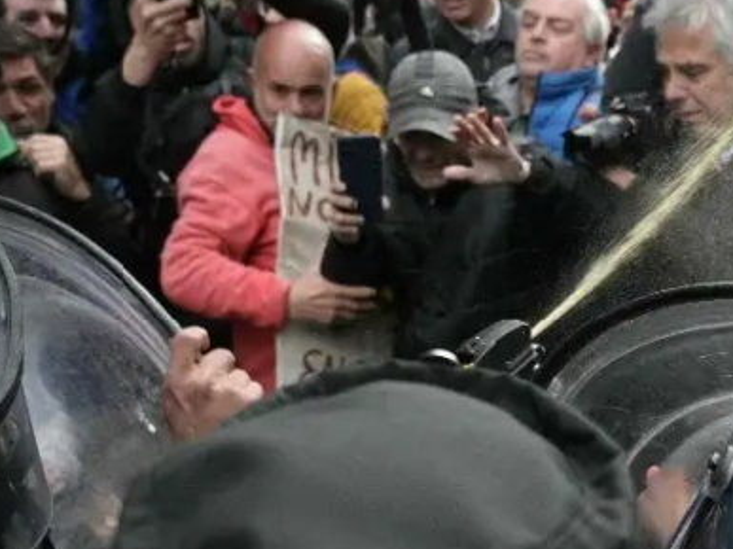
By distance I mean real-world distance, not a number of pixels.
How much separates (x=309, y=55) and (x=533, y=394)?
9.56 feet

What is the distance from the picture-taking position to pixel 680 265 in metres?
2.97

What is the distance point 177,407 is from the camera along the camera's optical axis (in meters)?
1.91

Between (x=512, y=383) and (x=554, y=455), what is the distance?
0.30 feet

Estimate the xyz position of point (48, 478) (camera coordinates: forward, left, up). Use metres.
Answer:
(2.24, 0.47, -0.30)

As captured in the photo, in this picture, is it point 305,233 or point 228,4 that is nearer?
point 305,233

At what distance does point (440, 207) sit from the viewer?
3.57 meters

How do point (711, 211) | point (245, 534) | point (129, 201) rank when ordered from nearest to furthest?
point (245, 534) → point (711, 211) → point (129, 201)

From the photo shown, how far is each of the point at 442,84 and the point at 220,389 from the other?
1.95m

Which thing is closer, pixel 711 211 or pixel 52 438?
pixel 52 438

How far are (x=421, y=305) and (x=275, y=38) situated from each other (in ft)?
2.89

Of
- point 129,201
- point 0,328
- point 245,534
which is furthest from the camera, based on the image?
point 129,201

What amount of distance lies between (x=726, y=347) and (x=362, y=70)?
3.24 metres

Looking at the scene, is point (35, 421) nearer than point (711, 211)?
Yes

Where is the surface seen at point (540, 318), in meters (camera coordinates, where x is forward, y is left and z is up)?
(3.13, -0.37, -0.09)

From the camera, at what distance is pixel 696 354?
5.74 ft

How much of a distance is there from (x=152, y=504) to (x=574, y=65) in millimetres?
3439

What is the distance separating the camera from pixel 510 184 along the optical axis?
132 inches

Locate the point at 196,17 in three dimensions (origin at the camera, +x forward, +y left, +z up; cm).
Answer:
(427, 47, 72)

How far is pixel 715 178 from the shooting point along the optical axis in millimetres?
3127

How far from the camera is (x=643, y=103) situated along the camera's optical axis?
3.51 meters

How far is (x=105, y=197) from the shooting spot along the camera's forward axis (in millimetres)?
4270

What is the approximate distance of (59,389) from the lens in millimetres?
2245
